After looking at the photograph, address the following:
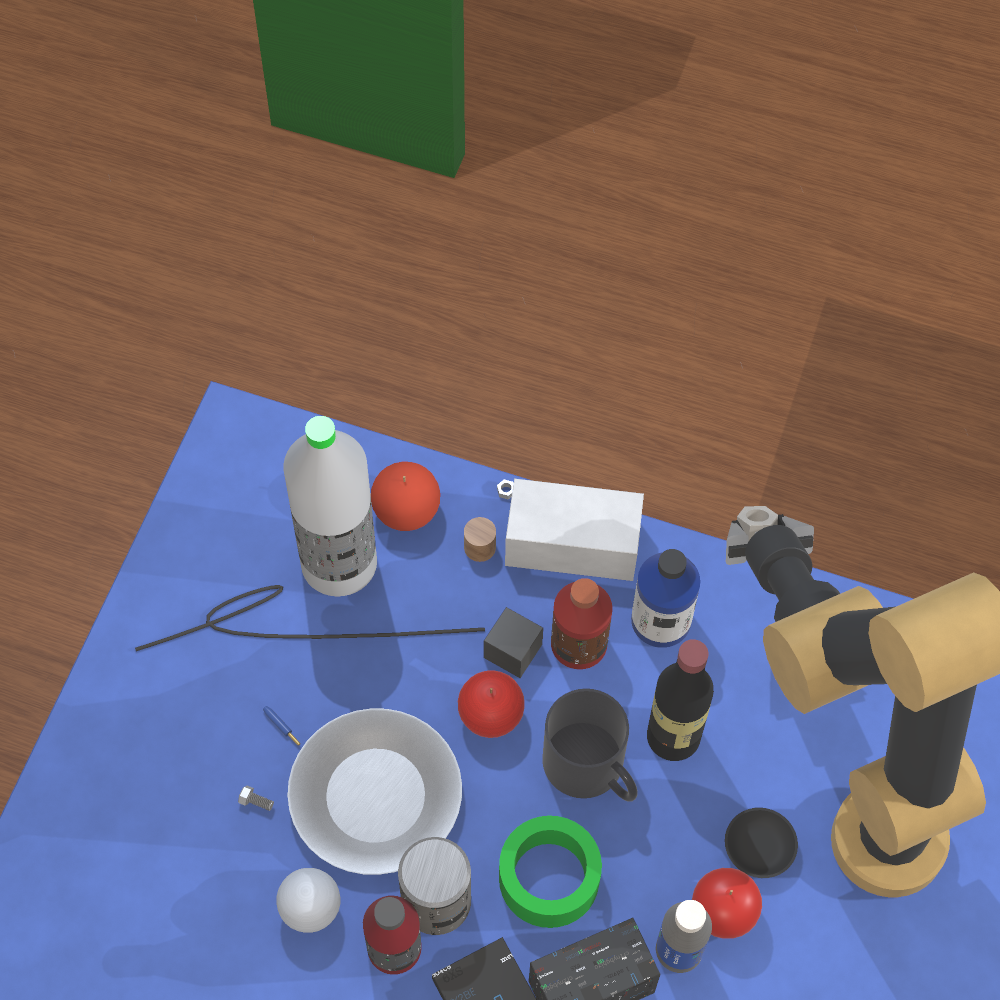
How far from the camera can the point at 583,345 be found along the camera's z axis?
10.805 feet

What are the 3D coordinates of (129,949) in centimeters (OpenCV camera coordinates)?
(-38.9, 47.2, 209.7)

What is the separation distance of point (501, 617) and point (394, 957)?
402mm

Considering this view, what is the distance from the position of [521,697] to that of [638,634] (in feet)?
0.56

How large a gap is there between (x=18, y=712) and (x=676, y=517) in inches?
41.39

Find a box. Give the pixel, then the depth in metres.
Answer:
(573, 529), 2.250 metres

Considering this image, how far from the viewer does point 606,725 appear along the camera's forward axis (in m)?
2.20

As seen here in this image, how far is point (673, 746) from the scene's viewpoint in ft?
7.09

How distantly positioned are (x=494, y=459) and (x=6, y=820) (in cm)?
122.9

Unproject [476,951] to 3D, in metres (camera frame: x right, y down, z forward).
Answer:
(-0.024, 0.469, 2.075)

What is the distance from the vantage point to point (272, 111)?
3455 mm

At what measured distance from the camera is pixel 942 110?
11.569ft

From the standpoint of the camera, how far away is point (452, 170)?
3425mm

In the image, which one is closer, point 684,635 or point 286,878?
point 286,878

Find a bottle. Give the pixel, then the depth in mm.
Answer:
(581, 624), 2156 mm

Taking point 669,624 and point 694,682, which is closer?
point 694,682

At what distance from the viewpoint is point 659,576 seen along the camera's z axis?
215.5 centimetres

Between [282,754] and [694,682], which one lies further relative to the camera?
[282,754]

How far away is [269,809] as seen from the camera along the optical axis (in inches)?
84.92
